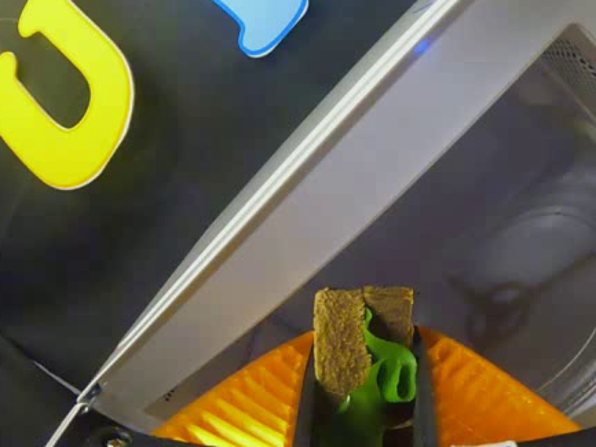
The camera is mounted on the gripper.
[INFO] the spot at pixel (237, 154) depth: 0.56 m
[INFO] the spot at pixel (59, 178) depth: 0.63 m
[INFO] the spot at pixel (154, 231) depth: 0.63 m
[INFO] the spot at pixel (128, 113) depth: 0.57 m
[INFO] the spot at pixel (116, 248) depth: 0.65 m
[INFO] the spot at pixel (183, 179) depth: 0.59 m
